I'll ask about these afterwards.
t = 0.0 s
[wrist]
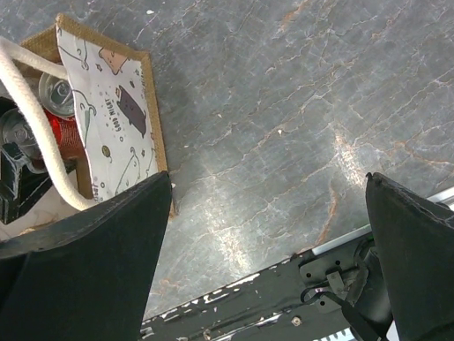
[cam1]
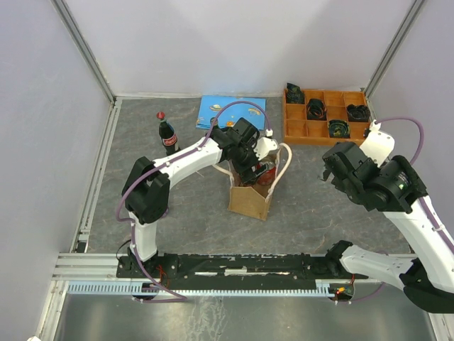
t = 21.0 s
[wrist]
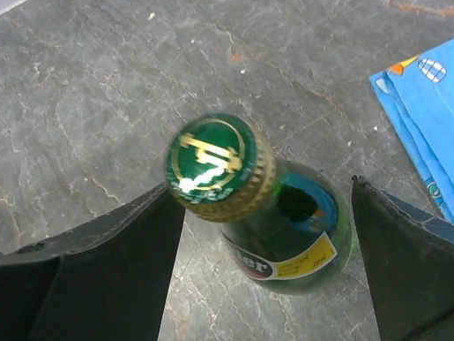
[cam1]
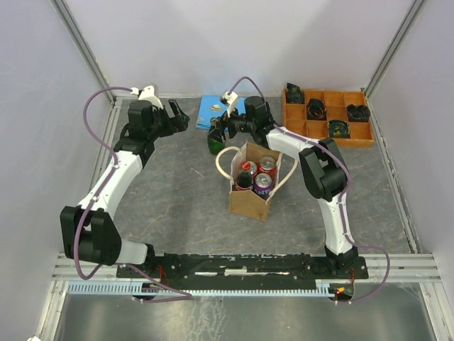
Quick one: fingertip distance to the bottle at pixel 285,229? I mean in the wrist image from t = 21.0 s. Something like 2.7 centimeters.
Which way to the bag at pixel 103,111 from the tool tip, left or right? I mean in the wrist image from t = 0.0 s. I'm going with left.
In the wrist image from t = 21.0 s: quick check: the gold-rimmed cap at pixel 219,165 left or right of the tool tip Left for the gold-rimmed cap at pixel 219,165.
